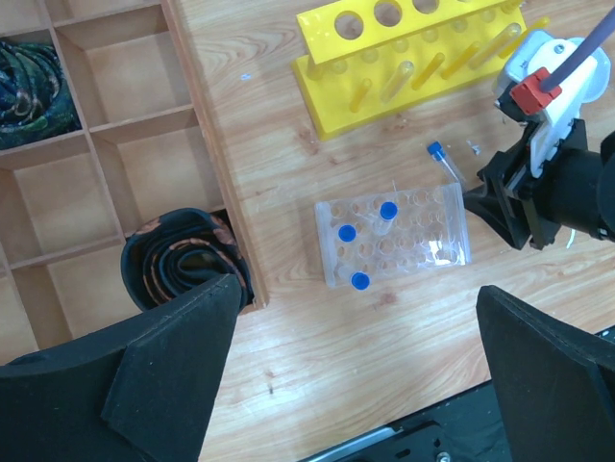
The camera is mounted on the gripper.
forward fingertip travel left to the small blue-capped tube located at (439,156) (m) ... 0.237
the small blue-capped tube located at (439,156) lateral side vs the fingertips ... right
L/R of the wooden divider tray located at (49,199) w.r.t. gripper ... left
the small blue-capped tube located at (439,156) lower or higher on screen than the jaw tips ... higher
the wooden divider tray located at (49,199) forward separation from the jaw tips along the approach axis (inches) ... 6.4
